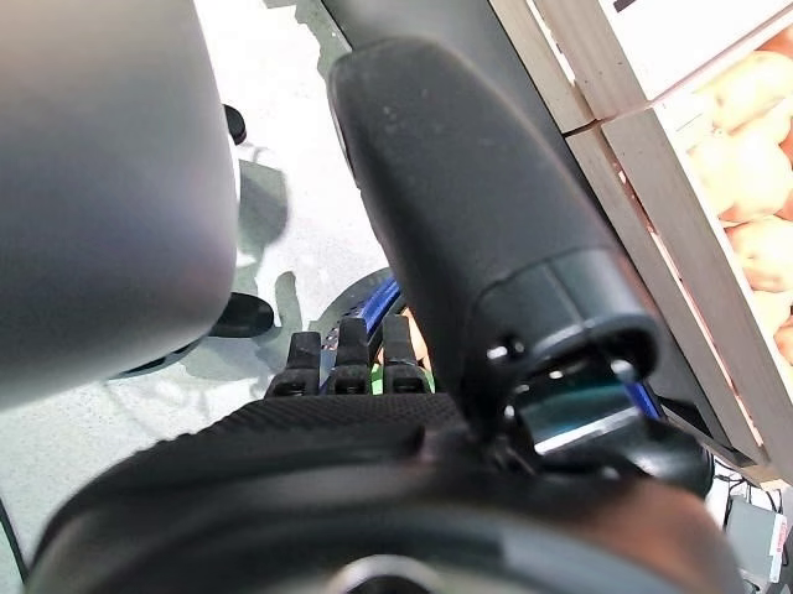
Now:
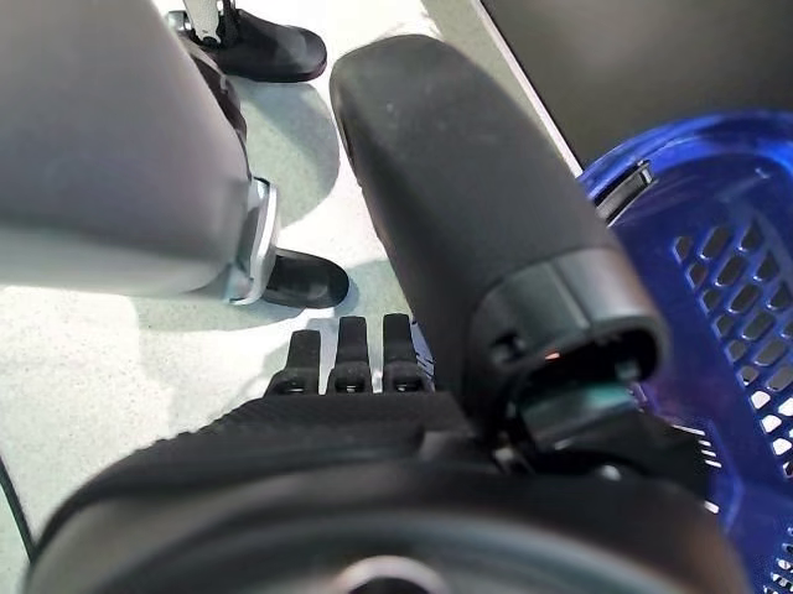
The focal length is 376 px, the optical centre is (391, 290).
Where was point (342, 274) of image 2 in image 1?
[268, 306]
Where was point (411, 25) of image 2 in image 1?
[318, 97]
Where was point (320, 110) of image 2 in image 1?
[243, 171]
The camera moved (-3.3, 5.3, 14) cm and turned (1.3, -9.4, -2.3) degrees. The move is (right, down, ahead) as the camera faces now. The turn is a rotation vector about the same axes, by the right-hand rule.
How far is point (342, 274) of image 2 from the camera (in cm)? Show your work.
In image 1: (268, 306)
Lens distortion: small
Corrected for the turn = (268, 306) rotated by (-1.3, 9.4, 2.3) degrees = (333, 310)
Parallax in y = 310 − 274 = 36 px
Pixels from centre = 310 − 290 = 20 px
Depth = (focal length × move down − pixels from centre × move ahead) / parallax = (376 × 5.3 − 20 × 14) / 36 = (1992.8 − 280) / 36 = 1712.8 / 36 = 47.6 cm
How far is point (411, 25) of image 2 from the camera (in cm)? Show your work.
In image 1: (318, 97)
Lens distortion: small
Corrected for the turn = (318, 97) rotated by (-1.3, 9.4, 2.3) degrees = (388, 109)
Parallax in y = 109 − 25 = 84 px
Pixels from centre = 109 − 290 = -181 px
Depth = (focal length × move down − pixels from centre × move ahead) / parallax = (376 × 5.3 − (-181) × 14) / 84 = (1992.8 − (-2534)) / 84 = 4526.8 / 84 = 53.9 cm
